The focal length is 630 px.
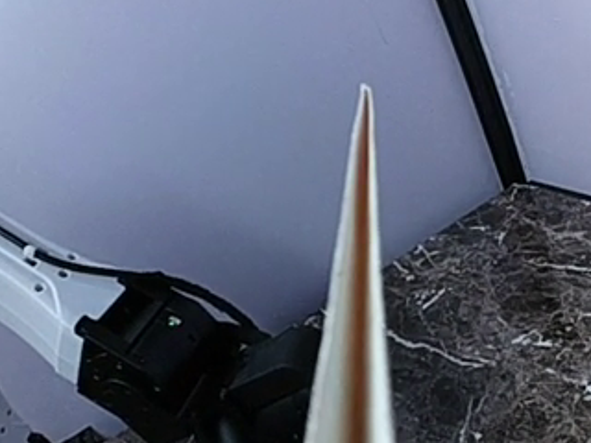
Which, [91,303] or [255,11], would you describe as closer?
[91,303]

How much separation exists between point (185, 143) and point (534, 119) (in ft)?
1.566

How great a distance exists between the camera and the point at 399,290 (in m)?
0.777

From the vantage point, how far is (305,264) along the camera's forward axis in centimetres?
86.3

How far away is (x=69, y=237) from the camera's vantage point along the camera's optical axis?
0.741 m

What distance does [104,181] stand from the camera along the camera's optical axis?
744mm

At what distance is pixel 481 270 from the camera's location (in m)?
0.733

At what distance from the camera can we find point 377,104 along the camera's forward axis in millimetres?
855

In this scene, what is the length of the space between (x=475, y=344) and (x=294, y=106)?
0.384 metres

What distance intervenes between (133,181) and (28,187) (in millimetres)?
130

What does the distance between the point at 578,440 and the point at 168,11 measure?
2.093 ft

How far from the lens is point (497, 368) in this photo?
0.572 metres

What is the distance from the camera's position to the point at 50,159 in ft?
2.349

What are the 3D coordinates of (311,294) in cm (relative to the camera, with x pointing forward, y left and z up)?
(87.5, -2.2, -10.1)

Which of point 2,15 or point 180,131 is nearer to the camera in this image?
point 2,15

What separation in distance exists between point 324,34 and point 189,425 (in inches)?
23.38

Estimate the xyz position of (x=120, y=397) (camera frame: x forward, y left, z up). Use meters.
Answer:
(0.345, 0.101, -0.100)

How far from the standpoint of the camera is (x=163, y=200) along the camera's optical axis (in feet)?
2.543

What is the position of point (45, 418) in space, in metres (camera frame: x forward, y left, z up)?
(0.783, 0.341, -0.259)

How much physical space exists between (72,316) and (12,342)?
476mm

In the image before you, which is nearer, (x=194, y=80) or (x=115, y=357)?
(x=115, y=357)

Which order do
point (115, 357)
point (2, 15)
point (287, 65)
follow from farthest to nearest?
1. point (287, 65)
2. point (2, 15)
3. point (115, 357)

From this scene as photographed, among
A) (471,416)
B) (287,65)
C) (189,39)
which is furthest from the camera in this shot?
(287,65)
